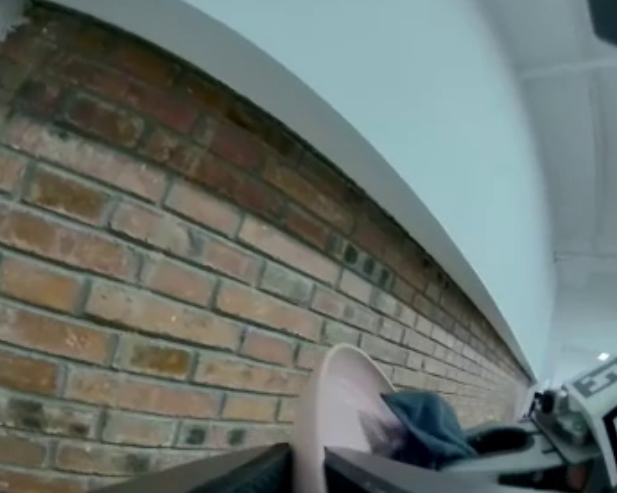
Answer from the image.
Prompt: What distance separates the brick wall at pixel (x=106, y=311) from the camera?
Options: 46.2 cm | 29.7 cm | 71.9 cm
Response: 29.7 cm

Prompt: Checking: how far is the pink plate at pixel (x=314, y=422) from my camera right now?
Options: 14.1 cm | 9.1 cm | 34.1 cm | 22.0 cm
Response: 9.1 cm

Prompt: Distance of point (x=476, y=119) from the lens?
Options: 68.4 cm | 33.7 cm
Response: 68.4 cm

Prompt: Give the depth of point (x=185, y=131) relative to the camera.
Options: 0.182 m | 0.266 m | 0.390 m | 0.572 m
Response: 0.390 m

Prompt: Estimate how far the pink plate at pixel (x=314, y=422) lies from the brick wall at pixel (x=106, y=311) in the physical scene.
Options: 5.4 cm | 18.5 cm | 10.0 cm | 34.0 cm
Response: 34.0 cm

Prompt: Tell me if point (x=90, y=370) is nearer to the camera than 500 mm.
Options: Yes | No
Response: Yes

